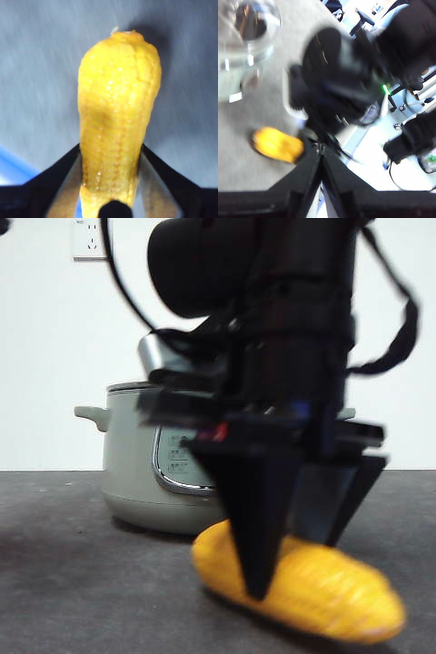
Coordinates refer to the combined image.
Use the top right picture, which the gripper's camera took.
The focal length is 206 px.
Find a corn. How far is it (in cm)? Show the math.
Location: (274, 144)
Endpoints: (272, 158), (283, 133)
Size in the image = √((283 − 272)² + (158 − 133)²) = 27 px
Real size ≈ 4.4 cm
Depth = focal length × real size ÷ size in the image = 206 × 4.4 ÷ 27 = 33.6 cm
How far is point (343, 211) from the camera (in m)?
0.068
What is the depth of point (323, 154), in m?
0.113
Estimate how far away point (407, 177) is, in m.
0.570
